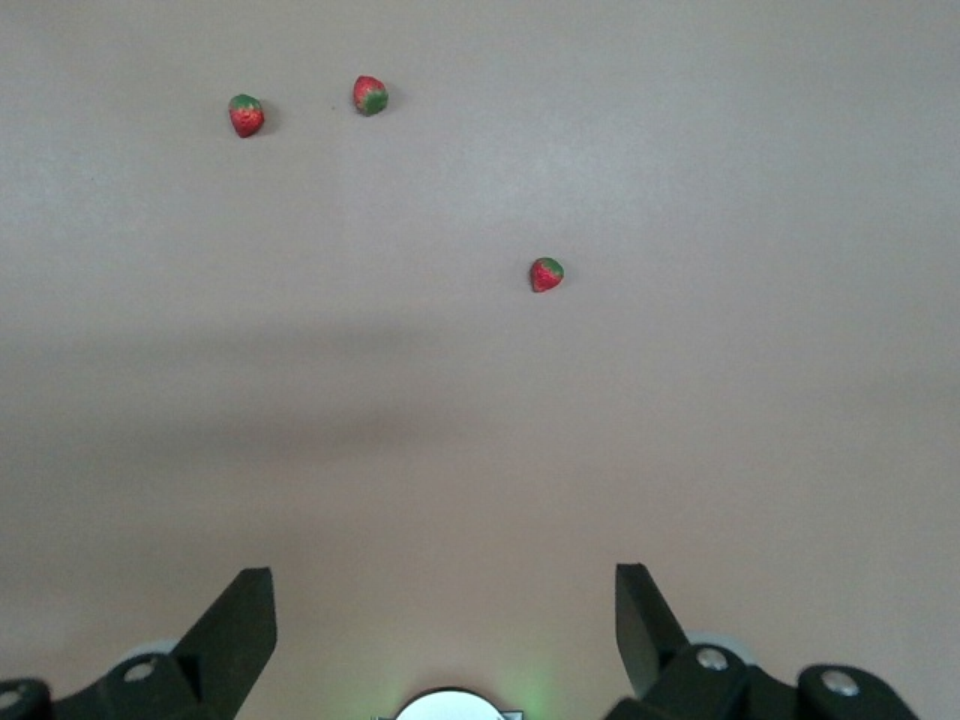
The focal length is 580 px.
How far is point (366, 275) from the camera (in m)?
0.604
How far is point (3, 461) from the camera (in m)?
0.623
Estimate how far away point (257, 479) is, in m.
0.644
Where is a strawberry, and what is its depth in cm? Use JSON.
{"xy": [371, 96], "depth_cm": 54.7}
